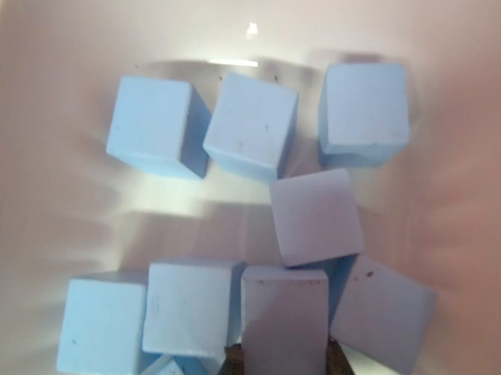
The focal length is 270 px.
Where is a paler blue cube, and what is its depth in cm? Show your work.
Position in the image: (101, 338)
Endpoints: (64, 317), (142, 326)
Size in pixels = √((142 − 64)² + (326 − 317)²) = 79 px
Actual size ≈ 2.8 cm
Depth = focal length × actual size / size in pixels = 270 × 2.8 / 79 = 9.6 cm
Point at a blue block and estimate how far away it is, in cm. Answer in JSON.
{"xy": [162, 114], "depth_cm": 10.2}
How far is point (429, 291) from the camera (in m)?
0.094
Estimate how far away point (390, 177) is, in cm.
12.8
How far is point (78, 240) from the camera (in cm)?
10.9
